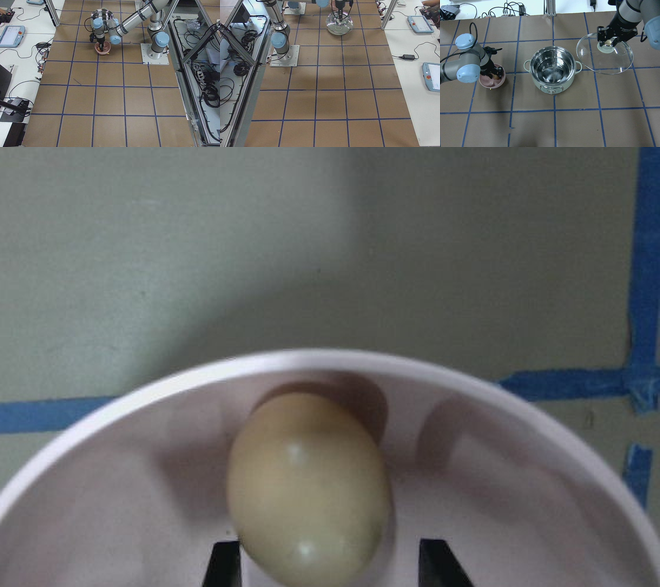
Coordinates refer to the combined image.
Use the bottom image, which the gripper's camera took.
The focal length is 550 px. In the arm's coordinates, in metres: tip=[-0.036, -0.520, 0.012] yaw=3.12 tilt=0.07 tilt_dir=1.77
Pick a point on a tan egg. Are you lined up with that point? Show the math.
Tan egg: at (307, 489)
Where the gripper would land: (328, 572)
Error right in the picture ~ -0.007 m
Error up in the picture ~ 0.032 m
Picture right, in the arm's axes = (cos(yaw), sin(yaw)) = (cos(3.12), sin(3.12)) = (-1.000, 0.022)
Picture up, in the arm's axes = (-sin(yaw), cos(yaw)) = (-0.022, -1.000)
Move = error right * picture right + error up * picture up = -0.007 * (-1.000, 0.022) + 0.032 * (-0.022, -1.000) = (0.006, -0.032) m
Target = tip + move = (-0.036, -0.520) + (0.006, -0.032) = (-0.030, -0.552) m
Length of the move = sqrt(0.006**2 + (-0.032)**2) = 0.033 m
Lined up (within 0.02 m)? 0.033 >= 0.02, so no
